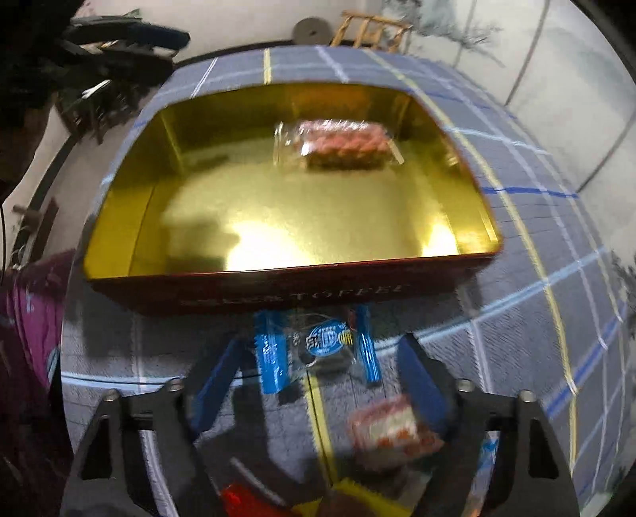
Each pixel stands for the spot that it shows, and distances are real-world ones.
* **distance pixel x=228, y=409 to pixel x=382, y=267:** 10.8 centimeters.
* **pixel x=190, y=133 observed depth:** 18.7 centimeters.
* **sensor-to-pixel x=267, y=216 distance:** 16.2 centimeters.
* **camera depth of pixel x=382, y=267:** 9.6 centimeters.
